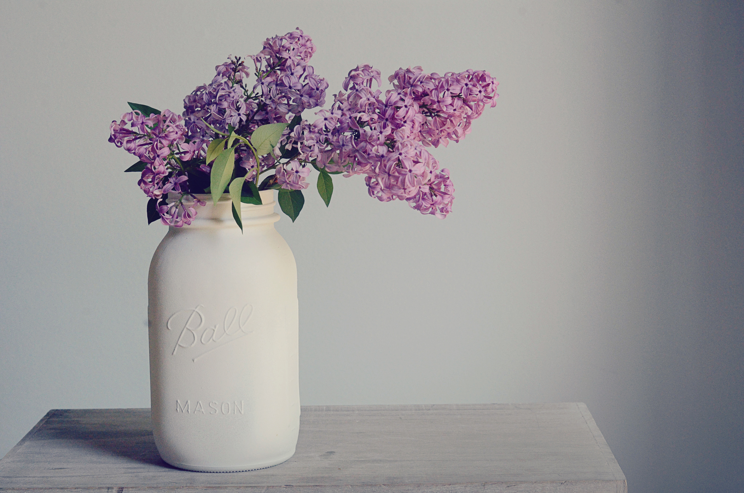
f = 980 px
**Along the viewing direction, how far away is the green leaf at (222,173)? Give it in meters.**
About 0.587 m

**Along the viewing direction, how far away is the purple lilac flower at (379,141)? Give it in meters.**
About 0.576 m

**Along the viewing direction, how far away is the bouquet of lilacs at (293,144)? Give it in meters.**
About 0.611 m

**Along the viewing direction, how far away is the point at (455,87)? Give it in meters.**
About 0.587 m

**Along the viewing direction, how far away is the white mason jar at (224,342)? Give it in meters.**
About 0.621 m

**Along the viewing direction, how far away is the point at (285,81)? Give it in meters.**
About 0.612 m

